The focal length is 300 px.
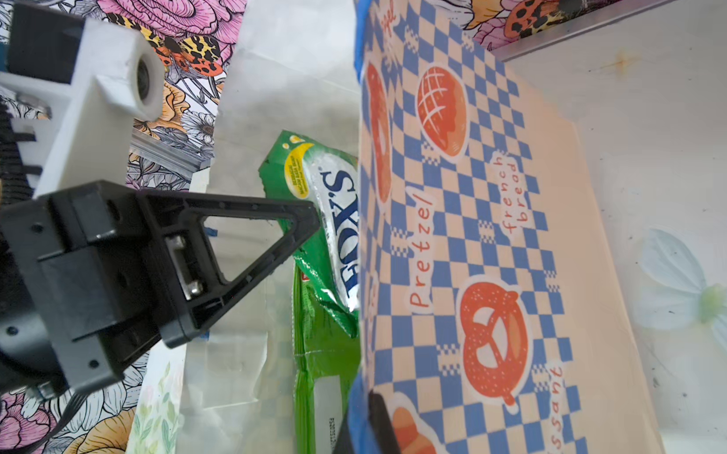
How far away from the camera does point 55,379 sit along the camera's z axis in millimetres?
123

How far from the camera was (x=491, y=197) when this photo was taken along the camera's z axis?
164 millimetres

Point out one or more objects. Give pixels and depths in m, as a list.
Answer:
- paper bag (478, 236): 0.150 m
- green packet (333, 236): 0.177 m

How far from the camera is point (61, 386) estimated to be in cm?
12.5

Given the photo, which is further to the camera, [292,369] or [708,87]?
[708,87]

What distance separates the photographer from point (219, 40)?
1.539ft

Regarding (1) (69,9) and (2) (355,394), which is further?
(1) (69,9)

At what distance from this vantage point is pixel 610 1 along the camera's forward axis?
0.365m

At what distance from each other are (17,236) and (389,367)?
0.427 feet

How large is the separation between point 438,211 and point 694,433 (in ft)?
0.931

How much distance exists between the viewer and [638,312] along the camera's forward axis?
0.850 feet

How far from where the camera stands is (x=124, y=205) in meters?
0.117

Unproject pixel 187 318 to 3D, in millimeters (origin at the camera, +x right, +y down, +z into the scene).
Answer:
(-78, 38, 130)

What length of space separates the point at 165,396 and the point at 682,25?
37.72 inches

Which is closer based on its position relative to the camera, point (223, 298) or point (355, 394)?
point (355, 394)

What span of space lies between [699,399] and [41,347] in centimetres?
41.4

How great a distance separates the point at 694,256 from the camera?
0.251m

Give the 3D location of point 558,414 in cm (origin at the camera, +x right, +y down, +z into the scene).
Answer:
(10.2, 9.2, 15.0)
